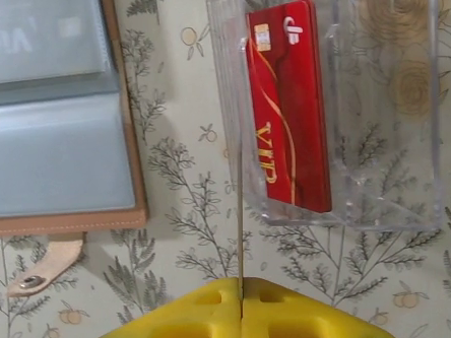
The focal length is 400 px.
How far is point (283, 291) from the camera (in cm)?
8.1
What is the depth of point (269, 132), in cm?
17.6
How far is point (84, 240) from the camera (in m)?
0.23
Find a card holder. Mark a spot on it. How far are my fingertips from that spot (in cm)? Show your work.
Where the fingertips would meet: at (240, 296), depth ≈ 9.3 cm
Card holder: at (48, 156), depth ≈ 21.1 cm
Forward = object depth − fingertip depth = 21.1 − 9.3 = 11.8 cm
Right of the fingertips ≈ -10.1 cm
Down from the fingertips ≈ -3.0 cm
Distance = √(forward² + right² + down²) = √(11.8² + (-10.1)² + (-3.0)²) = 15.8 cm
